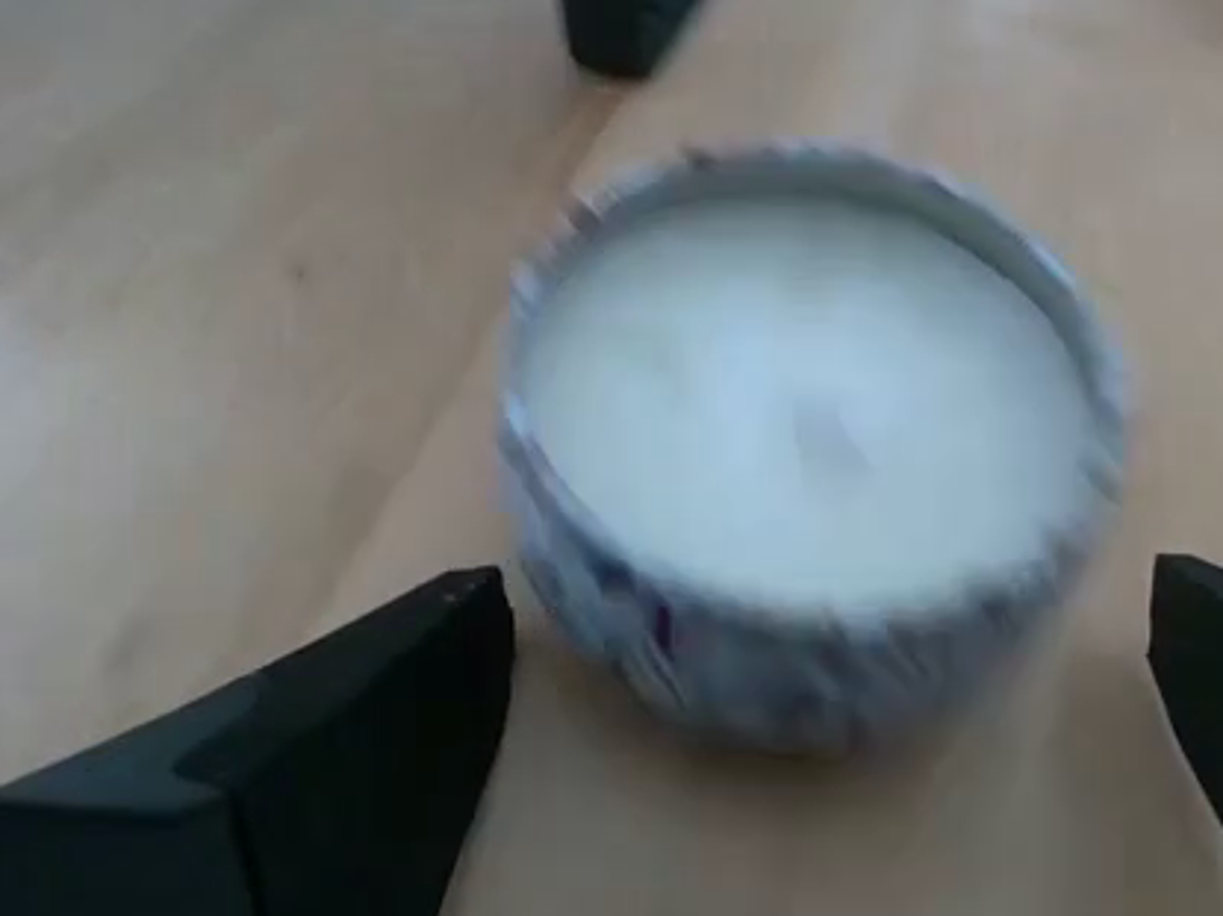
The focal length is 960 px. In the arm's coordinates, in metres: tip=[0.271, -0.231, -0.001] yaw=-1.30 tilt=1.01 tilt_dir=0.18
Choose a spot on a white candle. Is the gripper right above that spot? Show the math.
White candle: pixel (806, 431)
Where the gripper would land: (841, 604)
Gap right in the picture: about -0.008 m
Gap up in the picture: about 0.009 m
Picture right, in the arm's axes = (cos(yaw), sin(yaw)) = (cos(-1.30), sin(-1.30)) = (0.267, -0.964)
Picture up, in the arm's axes = (-sin(yaw), cos(yaw)) = (0.964, 0.267)
Move = gap right * picture right + gap up * picture up = -0.008 * (0.267, -0.964) + 0.009 * (0.964, 0.267) = (0.007, 0.010) m
Target = tip + move = (0.271, -0.231) + (0.007, 0.010) = (0.278, -0.221) m
Length of the move = sqrt(0.007^2 + 0.010^2) = 0.012 m
Lined up (within 0.02 m)? 0.012 < 0.02, so yes
